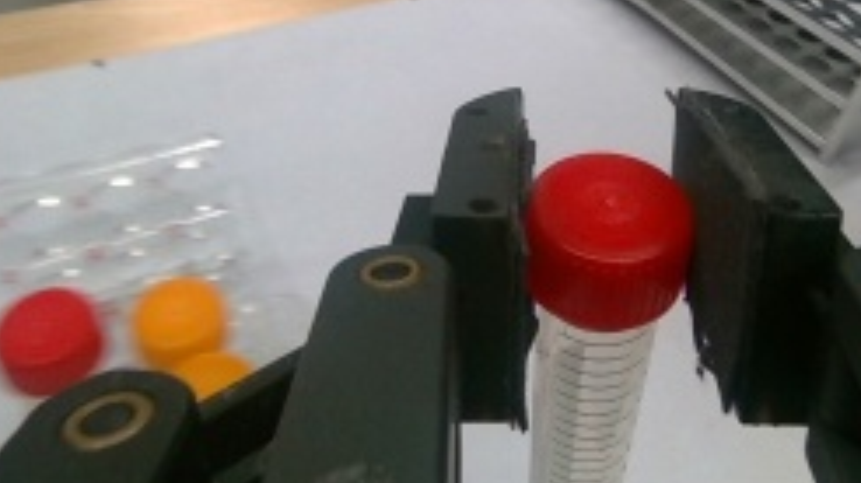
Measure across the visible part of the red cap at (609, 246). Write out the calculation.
Physical span ≈ 2.4 cm
Edges: (609, 155), (609, 330)
Span in pixels = 330 − 155 = 175 px
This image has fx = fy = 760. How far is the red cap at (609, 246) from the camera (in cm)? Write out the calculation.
Distance = focal length × physical span / span in pixels = 760 × 2.4 / 175 = 10.4 cm
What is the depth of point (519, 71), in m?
0.475
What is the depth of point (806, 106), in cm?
45.2
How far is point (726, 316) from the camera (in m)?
0.085
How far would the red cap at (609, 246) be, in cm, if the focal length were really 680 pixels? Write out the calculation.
Distance = focal length × physical span / span in pixels = 680 × 2.4 / 175 = 9.3 cm
